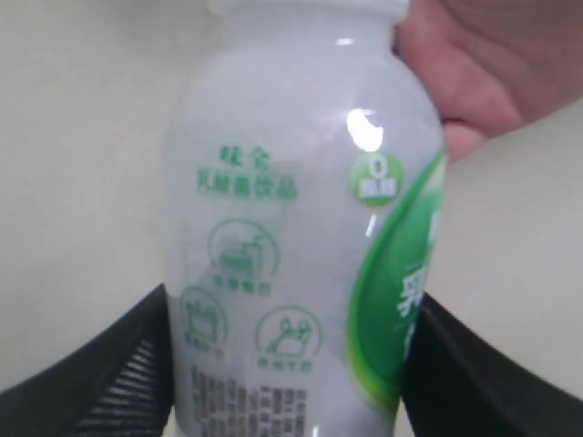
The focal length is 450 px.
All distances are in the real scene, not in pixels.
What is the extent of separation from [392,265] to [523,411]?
0.03 m

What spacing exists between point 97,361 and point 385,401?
58 millimetres

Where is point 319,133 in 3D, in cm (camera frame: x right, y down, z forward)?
(0.5, -1.0, 7.1)

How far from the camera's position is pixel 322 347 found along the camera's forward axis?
0.08 metres

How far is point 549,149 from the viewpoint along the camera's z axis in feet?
0.80

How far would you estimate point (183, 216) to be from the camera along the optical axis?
7.8 cm

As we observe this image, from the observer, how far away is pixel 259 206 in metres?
0.07

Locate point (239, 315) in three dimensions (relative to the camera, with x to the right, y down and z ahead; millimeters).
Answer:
(-9, 21, 79)

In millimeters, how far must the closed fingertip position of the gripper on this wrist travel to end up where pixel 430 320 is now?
37

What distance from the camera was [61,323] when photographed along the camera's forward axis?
265 millimetres

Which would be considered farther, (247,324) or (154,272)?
(154,272)

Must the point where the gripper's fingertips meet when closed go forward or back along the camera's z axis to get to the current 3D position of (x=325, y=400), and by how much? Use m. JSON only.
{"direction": "back", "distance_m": 0.034}

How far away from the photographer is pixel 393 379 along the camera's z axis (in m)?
0.09

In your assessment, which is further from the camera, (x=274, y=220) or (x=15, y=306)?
(x=15, y=306)

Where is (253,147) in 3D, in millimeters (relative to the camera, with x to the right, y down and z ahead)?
(-6, -8, 71)

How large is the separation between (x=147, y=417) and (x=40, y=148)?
202mm

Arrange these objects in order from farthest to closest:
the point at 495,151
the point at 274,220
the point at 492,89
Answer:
the point at 495,151, the point at 492,89, the point at 274,220

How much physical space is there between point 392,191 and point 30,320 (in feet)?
0.86

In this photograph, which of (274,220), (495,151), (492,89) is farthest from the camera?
(495,151)

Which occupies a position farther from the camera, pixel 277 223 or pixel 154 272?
pixel 154 272

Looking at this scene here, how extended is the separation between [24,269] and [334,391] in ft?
0.78

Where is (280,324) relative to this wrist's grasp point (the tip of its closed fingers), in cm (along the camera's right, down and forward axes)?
(-0.3, -1.0, -4.1)

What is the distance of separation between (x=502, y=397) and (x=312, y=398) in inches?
1.29

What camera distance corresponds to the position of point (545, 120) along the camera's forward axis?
240mm

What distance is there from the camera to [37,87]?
24.1cm

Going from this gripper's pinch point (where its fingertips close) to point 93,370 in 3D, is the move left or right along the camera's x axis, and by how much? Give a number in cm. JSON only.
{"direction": "left", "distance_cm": 3.4}

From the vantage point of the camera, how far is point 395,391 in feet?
0.32
